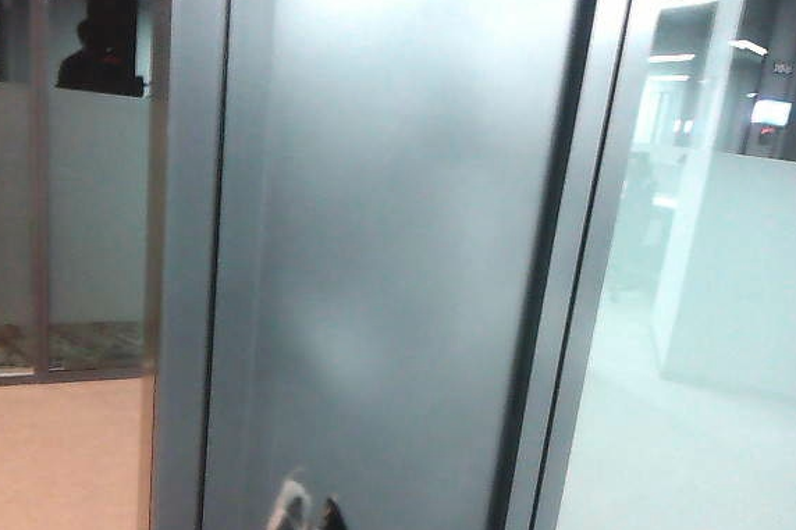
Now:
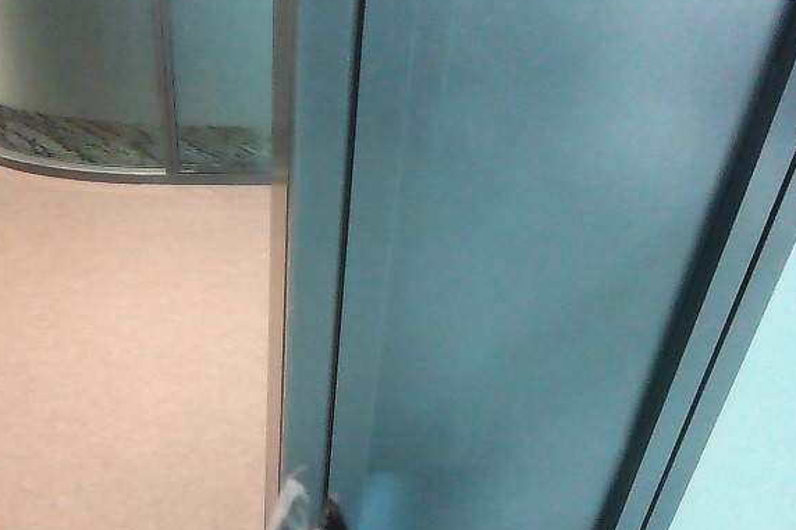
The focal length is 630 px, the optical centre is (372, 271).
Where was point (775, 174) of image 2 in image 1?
[526, 494]
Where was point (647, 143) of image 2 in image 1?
[429, 484]
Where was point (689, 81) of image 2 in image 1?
[452, 440]
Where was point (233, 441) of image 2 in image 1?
out of view
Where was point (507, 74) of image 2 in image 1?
[317, 457]
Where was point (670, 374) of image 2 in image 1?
out of view
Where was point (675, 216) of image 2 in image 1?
[460, 529]
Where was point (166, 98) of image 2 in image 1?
[39, 296]
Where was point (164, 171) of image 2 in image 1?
[32, 371]
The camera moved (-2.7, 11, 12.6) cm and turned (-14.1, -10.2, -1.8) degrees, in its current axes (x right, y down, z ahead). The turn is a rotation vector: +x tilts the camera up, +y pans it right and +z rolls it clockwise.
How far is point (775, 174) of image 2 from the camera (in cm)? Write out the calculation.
In image 1: (526, 494)
Lens distortion: small
Without the rotation = (526, 494) rotated by (14.1, 10.2, 1.8) degrees = (635, 344)
Disparity in y = 344 − 174 = 170 px
Pixels from centre = 344 − 271 = 73 px
Depth = (focal length × move down − pixels from centre × move ahead) ÷ disparity = (630 × 11 − 73 × 12.6) ÷ 170 = (6930 − 919.8) ÷ 170 = 6010.2 ÷ 170 = 35.4 cm
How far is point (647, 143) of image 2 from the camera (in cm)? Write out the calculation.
In image 1: (429, 484)
Lens distortion: small
Without the rotation = (429, 484) rotated by (14.1, 10.2, 1.8) degrees = (535, 328)
Disparity in y = 328 − 143 = 185 px
Pixels from centre = 328 − 271 = 57 px
Depth = (focal length × move down − pixels from centre × move ahead) ÷ disparity = (630 × 11 − 57 × 12.6) ÷ 185 = (6930 − 718.2) ÷ 185 = 6211.8 ÷ 185 = 33.6 cm
